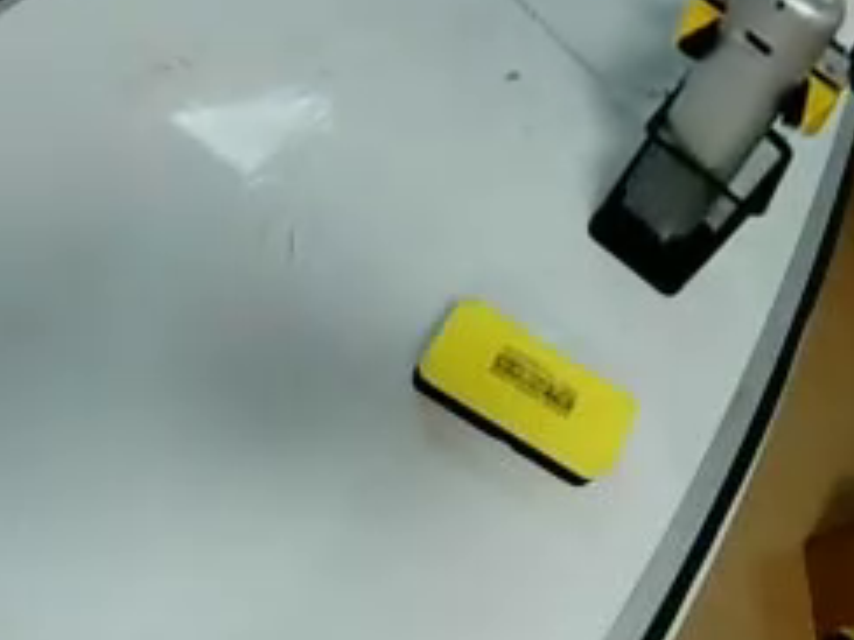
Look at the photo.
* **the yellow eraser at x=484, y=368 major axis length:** 11.0 cm
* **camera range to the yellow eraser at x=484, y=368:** 36.4 cm
